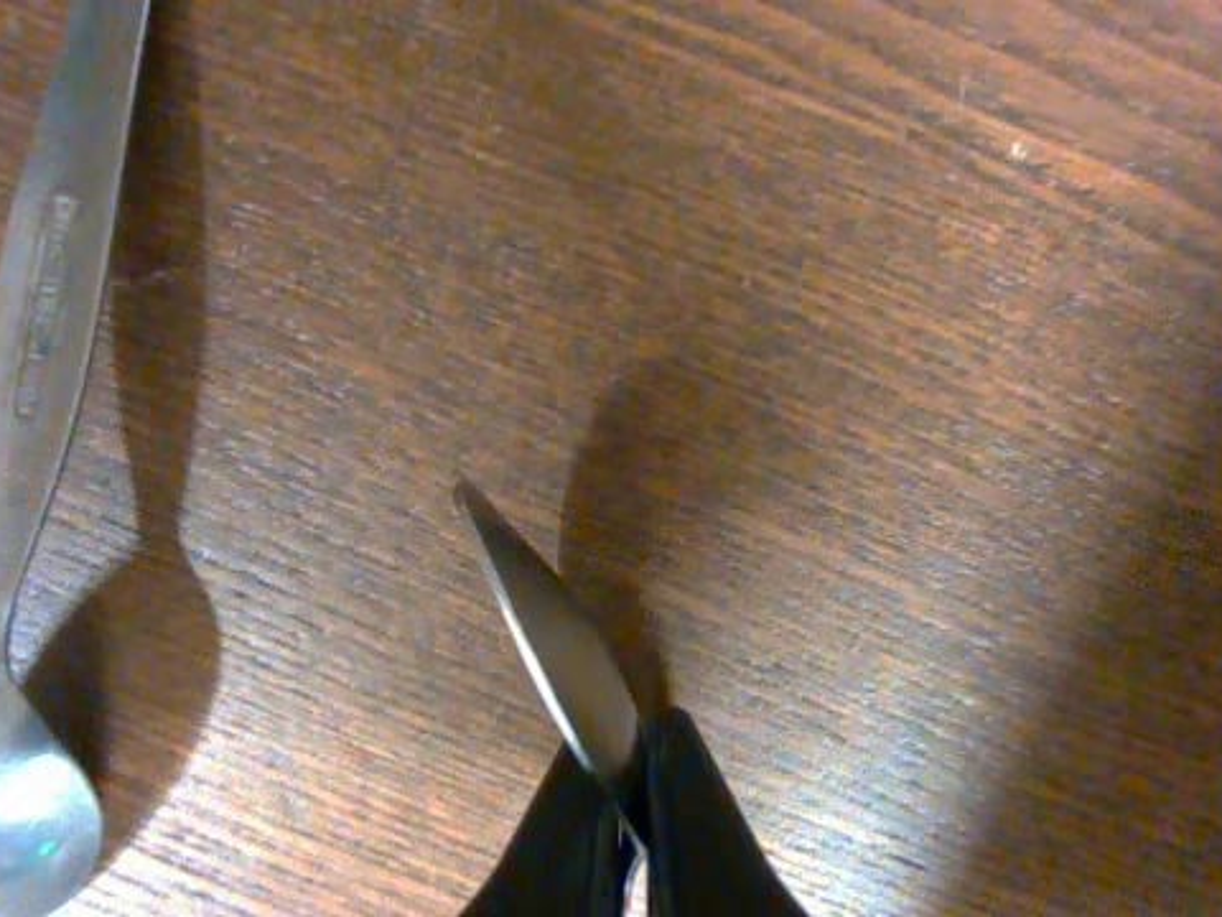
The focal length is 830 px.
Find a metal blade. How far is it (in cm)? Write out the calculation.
Pixel: (568, 658)
Edges: (490, 502), (625, 773)
Apparent size = √((625 − 490)² + (773 − 502)²) = 303 px
True size ≈ 3.4 cm
Depth = focal length × true size ÷ apparent size = 830 × 3.4 ÷ 303 = 9.3 cm
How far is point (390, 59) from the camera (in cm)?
9.2
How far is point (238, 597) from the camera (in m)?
0.10
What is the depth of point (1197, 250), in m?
0.09
